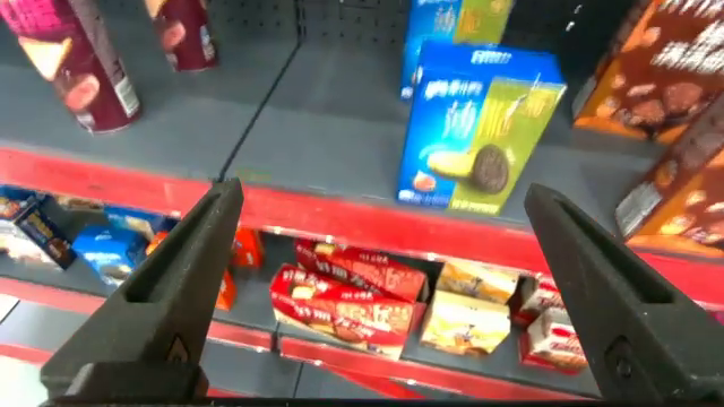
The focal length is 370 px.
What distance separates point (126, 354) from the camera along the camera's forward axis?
64 millimetres

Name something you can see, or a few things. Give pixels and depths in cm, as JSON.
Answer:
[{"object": "blue-and-green cookie box", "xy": [481, 124], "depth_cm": 26.7}]

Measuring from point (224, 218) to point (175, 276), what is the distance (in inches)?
1.02

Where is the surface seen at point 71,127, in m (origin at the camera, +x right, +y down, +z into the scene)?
(-0.304, -0.078, 0.390)

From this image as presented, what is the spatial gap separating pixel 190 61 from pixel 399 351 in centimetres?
52.6

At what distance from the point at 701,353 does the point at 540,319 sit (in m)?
0.618

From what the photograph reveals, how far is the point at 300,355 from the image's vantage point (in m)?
0.669

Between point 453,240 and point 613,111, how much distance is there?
248mm

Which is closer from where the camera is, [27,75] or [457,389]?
[27,75]

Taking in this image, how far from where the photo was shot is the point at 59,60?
328mm

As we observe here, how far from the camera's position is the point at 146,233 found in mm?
665

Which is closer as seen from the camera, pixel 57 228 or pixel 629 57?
pixel 629 57

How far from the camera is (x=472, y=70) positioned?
0.243m

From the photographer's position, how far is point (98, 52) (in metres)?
0.346

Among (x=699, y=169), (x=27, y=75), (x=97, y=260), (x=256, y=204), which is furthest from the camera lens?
(x=97, y=260)

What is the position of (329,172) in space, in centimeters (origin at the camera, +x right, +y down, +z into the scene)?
(-2.9, -2.8, 36.4)

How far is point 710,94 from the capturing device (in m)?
0.371

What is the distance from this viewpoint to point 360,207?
0.339m
